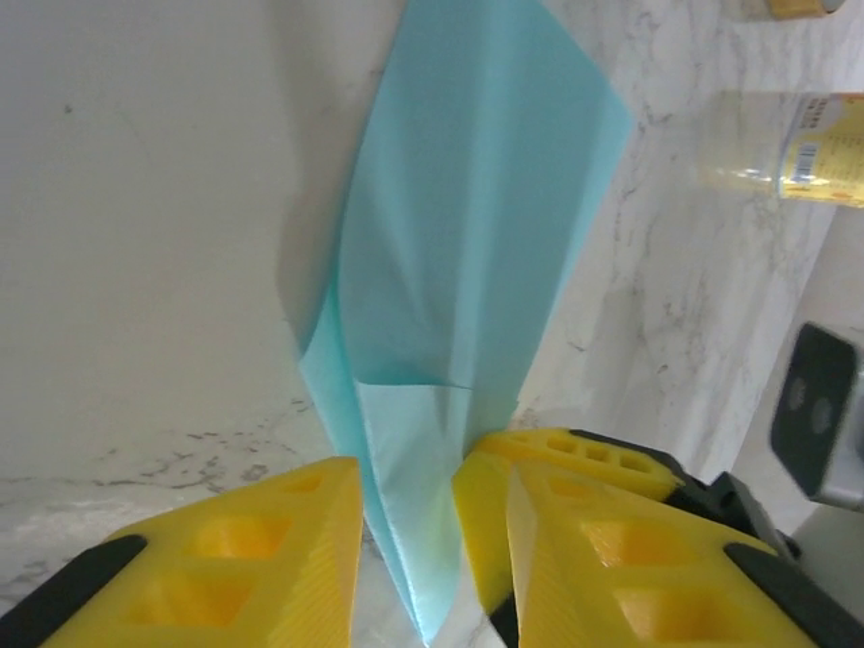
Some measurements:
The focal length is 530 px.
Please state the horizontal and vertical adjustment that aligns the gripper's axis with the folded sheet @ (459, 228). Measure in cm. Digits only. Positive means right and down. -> (0.6, -2.6)
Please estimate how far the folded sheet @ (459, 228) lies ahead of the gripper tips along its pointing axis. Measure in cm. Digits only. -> 6.4
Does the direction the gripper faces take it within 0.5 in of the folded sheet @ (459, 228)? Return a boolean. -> false
